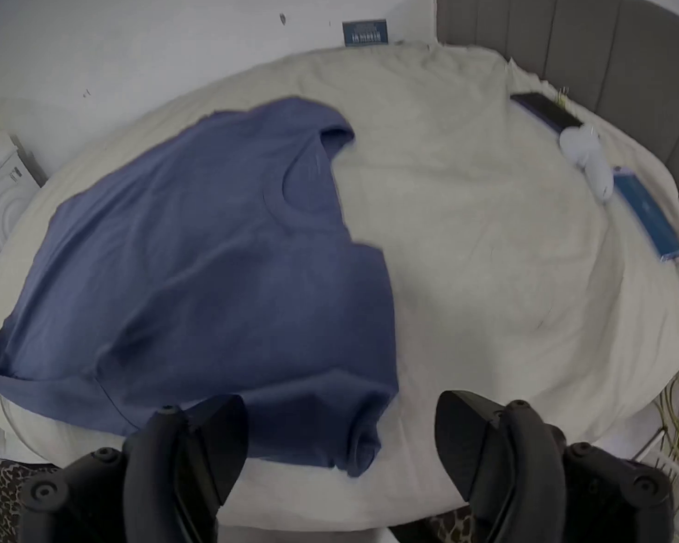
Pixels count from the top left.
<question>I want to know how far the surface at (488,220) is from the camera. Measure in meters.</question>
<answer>0.190 m</answer>
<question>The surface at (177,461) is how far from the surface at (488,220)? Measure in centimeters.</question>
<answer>23.3 cm</answer>
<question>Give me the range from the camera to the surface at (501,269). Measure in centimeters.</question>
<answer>16.6 cm</answer>
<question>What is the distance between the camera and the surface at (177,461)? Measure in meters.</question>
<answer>0.040 m</answer>
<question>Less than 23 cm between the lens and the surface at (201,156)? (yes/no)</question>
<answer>No</answer>
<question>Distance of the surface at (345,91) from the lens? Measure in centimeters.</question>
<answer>37.7 cm</answer>
